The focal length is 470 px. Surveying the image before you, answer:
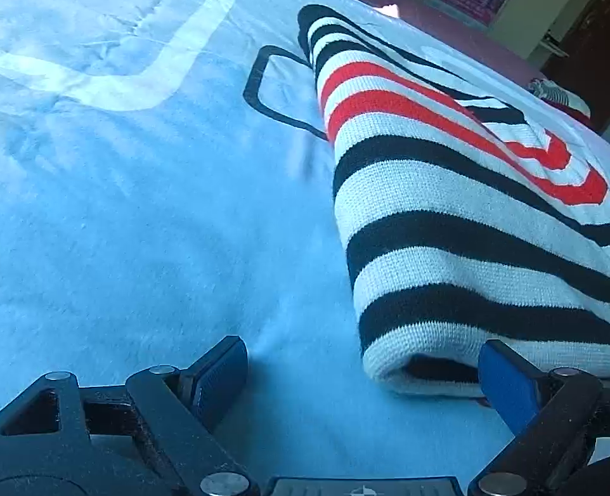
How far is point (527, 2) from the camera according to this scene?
7.571ft

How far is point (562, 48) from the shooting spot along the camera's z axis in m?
2.829

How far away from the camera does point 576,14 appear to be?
2.639 m

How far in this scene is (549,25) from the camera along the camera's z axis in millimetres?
2387

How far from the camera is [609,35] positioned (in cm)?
270.8

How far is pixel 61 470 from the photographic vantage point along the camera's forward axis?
62mm

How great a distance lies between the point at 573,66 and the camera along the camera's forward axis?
2943 mm
